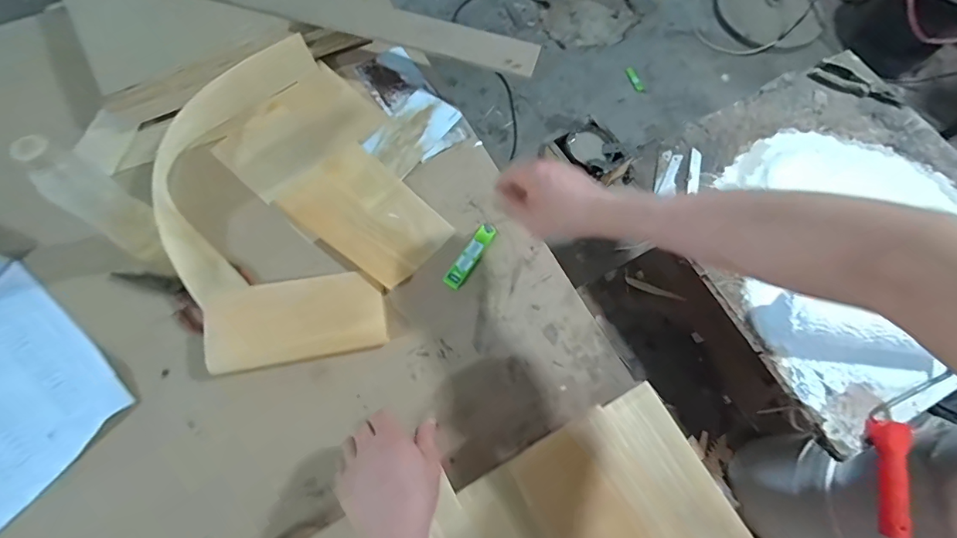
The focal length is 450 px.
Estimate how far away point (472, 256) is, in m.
0.661
